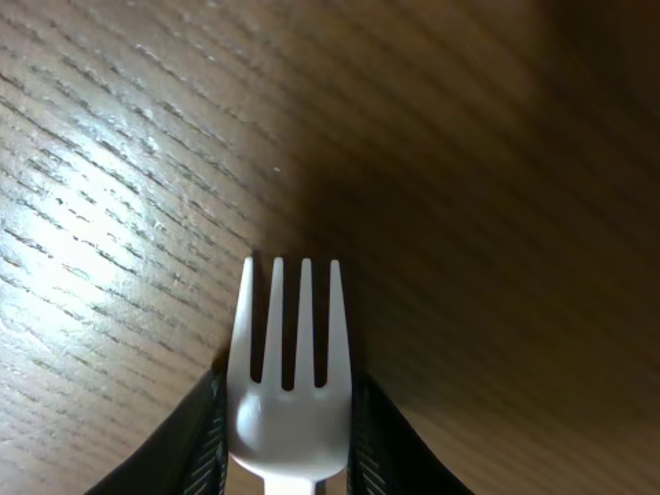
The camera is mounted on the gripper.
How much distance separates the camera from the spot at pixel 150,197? about 76 mm
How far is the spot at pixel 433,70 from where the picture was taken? about 70 mm
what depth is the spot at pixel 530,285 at about 90 mm
